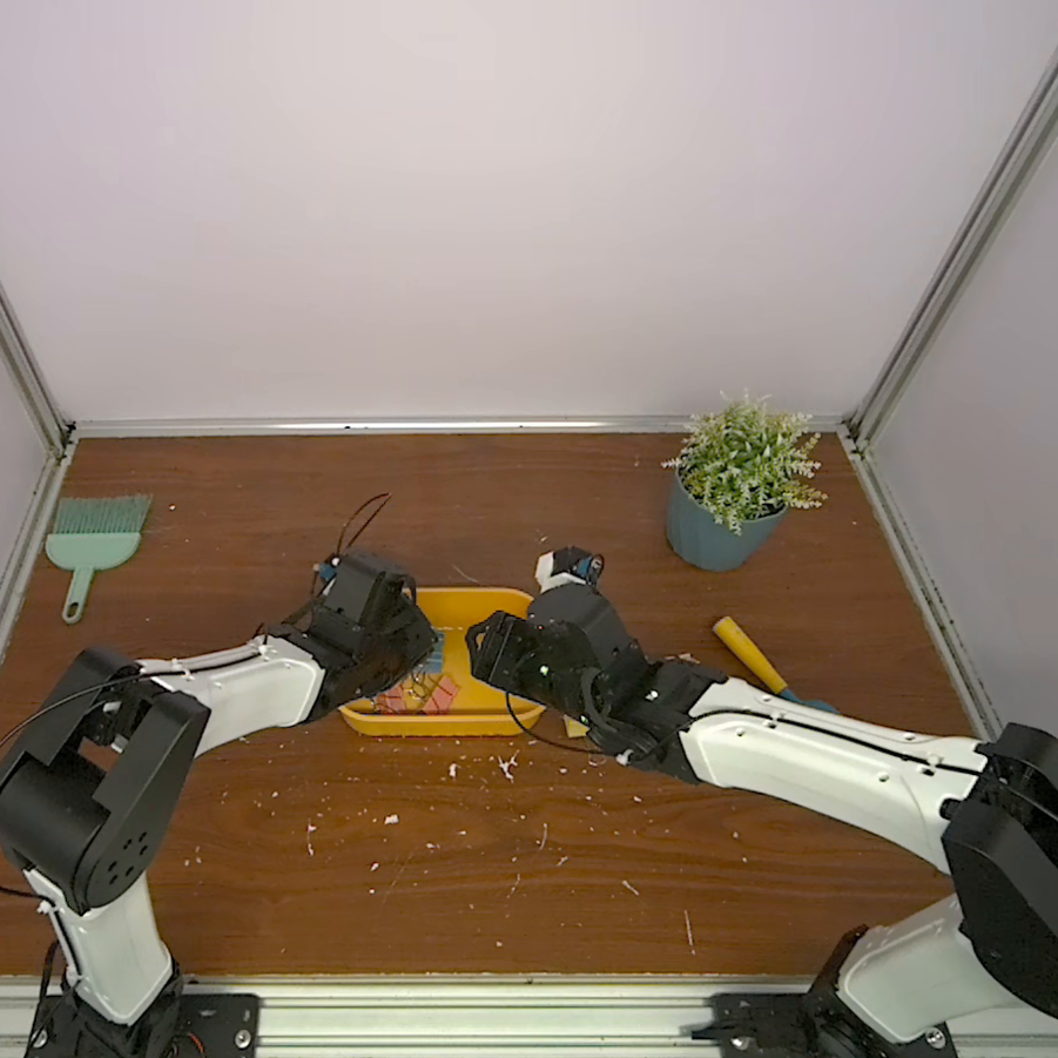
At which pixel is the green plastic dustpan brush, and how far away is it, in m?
(91, 533), 1.122 m
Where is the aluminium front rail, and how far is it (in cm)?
(479, 1033), 76.2 cm
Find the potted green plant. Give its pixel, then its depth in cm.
(740, 467), 95.7 cm
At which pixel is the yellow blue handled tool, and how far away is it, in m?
(727, 629), 0.997 m
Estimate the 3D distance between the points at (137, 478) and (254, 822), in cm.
53.5
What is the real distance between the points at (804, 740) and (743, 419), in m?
0.535
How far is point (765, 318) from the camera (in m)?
1.121
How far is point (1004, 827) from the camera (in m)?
0.437
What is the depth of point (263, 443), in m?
1.237
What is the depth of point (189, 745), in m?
0.501
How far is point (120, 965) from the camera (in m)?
0.596
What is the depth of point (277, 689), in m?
0.637
